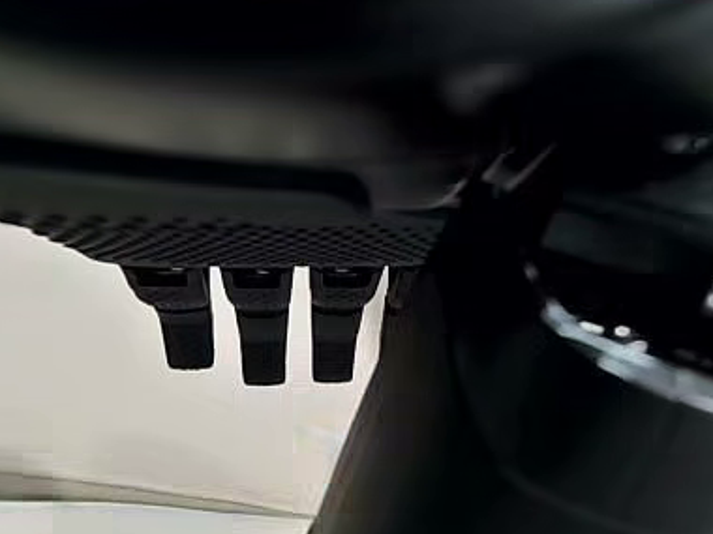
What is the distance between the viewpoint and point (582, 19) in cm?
4.9

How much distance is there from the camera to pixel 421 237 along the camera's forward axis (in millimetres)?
79

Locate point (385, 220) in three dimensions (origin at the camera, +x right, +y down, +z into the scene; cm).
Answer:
(0.3, -0.6, 7.2)

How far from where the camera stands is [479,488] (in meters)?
0.06

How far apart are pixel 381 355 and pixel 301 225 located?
0.078 feet

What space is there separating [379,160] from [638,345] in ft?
0.11

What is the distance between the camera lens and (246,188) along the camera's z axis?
0.198 ft

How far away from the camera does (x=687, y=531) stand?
0.06 metres

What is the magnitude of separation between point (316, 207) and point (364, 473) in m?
0.04

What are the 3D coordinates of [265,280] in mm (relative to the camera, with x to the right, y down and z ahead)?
(-21, 3, 128)

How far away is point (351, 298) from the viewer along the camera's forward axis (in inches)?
5.32

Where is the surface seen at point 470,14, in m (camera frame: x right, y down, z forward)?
(0.009, -0.020, 0.049)

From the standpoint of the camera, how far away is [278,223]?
2.81 inches

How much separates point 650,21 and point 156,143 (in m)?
0.04

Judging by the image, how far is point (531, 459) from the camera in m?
0.06

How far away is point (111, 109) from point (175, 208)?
15 millimetres

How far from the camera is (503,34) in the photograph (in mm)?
50
